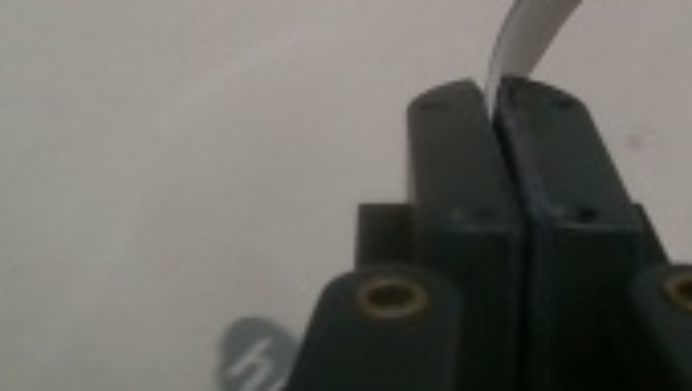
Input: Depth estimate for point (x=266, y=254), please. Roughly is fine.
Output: 19 cm
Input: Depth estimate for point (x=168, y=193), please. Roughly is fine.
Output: 20 cm
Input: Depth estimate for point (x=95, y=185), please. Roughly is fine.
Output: 20 cm
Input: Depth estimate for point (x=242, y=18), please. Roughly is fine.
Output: 22 cm
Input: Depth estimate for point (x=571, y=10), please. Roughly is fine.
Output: 20 cm
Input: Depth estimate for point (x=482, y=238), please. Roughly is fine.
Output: 8 cm
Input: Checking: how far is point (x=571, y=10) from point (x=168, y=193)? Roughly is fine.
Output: 10 cm
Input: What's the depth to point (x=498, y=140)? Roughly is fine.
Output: 10 cm
